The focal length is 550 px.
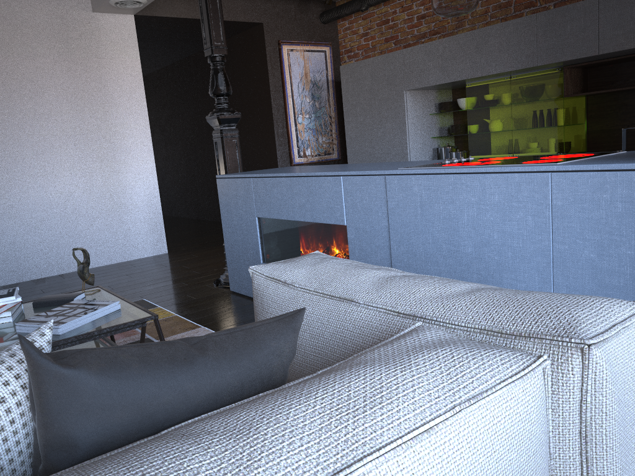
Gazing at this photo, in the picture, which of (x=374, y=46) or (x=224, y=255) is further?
(x=374, y=46)

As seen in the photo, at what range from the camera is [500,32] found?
4.42 m

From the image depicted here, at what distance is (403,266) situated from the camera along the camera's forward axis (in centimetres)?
249

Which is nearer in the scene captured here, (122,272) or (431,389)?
(431,389)

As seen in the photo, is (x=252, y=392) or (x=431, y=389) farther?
(x=252, y=392)

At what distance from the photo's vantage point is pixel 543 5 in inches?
190

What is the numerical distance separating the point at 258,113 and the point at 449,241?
494 cm

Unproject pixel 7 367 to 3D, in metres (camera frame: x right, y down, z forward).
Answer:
(-0.42, 0.17, 0.74)

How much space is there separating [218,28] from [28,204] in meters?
2.52

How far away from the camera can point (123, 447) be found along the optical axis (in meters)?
0.70

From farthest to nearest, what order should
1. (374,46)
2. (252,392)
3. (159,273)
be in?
(374,46), (159,273), (252,392)

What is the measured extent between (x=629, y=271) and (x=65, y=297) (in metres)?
2.18

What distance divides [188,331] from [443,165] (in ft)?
5.56

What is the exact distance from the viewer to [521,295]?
1.04m

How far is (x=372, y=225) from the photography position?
261 centimetres

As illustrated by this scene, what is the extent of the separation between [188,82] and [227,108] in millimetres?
4512

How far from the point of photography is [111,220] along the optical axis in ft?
18.0

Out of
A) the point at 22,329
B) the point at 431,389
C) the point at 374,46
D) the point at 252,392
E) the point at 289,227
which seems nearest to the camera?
the point at 431,389

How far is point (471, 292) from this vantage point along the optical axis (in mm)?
1116

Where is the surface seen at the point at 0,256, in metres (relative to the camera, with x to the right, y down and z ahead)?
(-2.84, 0.14, 4.92)

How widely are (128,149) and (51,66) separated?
993 mm

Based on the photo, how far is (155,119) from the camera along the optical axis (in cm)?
936

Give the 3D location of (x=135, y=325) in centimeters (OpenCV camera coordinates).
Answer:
(-68, 31, 205)
